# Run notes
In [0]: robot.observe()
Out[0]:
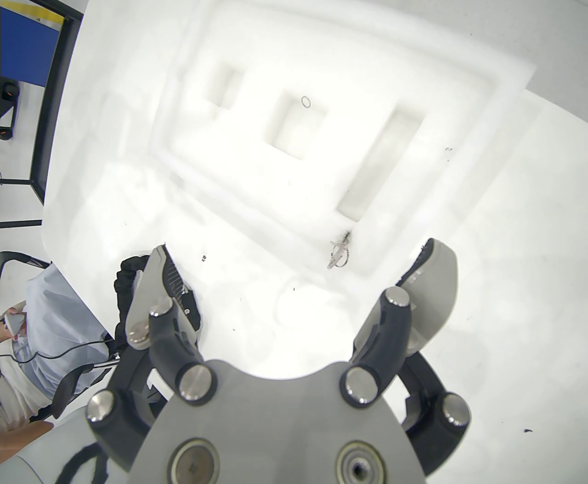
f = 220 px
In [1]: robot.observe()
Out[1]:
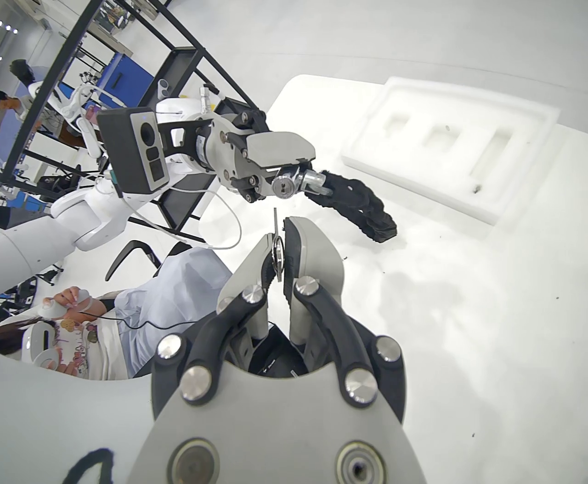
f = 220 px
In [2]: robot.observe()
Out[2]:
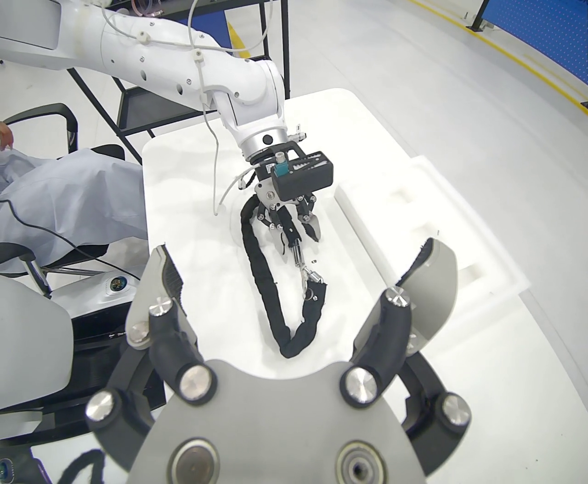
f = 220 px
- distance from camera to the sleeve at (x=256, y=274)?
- about 38.2 centimeters
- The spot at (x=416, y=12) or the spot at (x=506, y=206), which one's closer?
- the spot at (x=506, y=206)
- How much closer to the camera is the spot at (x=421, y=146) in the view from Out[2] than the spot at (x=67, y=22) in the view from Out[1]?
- 146.3 centimeters
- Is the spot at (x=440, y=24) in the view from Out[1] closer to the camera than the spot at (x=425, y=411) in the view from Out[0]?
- no
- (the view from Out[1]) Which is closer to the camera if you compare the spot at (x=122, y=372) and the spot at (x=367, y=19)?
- the spot at (x=122, y=372)
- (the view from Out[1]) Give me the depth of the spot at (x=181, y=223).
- about 114.6 centimeters
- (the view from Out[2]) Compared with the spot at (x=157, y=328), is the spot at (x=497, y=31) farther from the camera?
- yes
